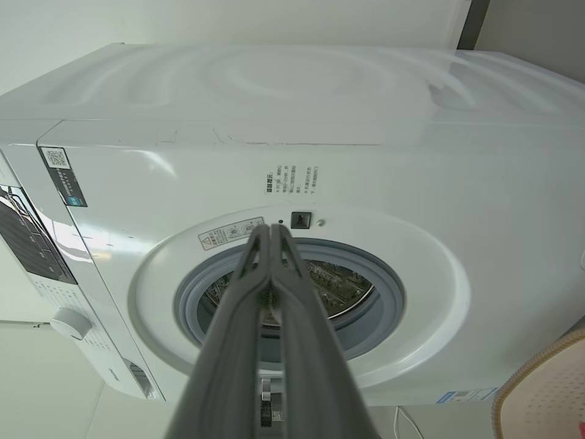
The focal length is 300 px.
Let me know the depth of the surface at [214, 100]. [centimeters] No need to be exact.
34

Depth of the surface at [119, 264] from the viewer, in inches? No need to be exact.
14

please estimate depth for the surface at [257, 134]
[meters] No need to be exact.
0.27

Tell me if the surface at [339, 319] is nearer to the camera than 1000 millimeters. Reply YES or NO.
YES

